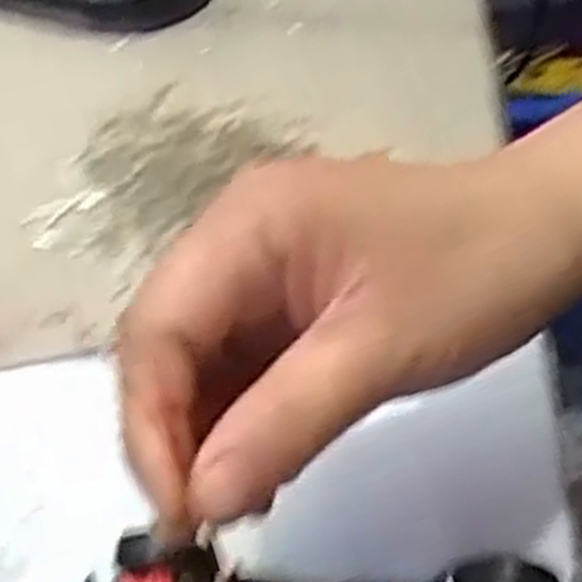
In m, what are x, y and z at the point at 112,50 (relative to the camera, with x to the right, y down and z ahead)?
(-0.073, -0.099, 0.439)

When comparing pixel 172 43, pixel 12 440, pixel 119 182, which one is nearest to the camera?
pixel 12 440

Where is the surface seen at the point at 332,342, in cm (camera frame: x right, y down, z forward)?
(0.9, 1.1, 23.5)

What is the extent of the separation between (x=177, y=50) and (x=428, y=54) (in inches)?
4.00

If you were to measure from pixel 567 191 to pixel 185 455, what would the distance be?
0.110 meters

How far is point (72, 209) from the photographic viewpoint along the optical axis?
39.3 centimetres

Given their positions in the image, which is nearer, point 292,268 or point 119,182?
point 292,268

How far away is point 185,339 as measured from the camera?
0.232 metres

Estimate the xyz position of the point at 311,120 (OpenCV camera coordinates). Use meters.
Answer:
(0.007, -0.065, 0.413)

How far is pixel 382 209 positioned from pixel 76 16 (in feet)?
0.814

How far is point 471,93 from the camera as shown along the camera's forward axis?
1.386ft

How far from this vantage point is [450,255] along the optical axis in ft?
0.787

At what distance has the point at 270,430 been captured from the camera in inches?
9.12

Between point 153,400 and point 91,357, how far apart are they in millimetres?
139

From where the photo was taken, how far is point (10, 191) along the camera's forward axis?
1.298 feet

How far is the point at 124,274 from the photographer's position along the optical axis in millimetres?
380

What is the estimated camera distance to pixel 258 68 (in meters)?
0.432

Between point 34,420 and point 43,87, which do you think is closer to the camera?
point 34,420

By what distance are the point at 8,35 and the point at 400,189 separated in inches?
10.07

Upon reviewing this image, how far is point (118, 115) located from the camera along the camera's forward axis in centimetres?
42.1

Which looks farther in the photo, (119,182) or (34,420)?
(119,182)

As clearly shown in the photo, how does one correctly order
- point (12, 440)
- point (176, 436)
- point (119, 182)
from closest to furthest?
point (176, 436) < point (12, 440) < point (119, 182)

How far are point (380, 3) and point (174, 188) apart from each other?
0.130m
